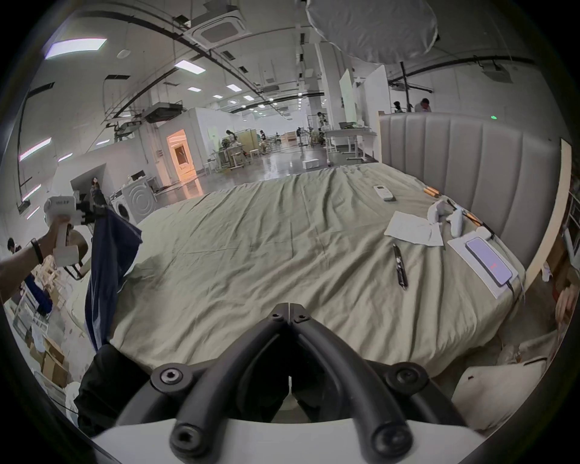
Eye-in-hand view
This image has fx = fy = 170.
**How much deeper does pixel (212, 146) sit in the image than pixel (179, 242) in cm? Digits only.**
584.4

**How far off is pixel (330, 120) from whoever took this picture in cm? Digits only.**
498.9

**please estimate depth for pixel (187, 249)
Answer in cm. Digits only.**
53.2

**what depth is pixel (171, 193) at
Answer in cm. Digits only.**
478.5

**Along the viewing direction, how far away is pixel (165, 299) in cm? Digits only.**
34.5

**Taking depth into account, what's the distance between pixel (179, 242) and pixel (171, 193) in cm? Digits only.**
565.0

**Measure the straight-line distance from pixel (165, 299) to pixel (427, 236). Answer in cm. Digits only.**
71.1

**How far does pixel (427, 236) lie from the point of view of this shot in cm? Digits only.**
36.4

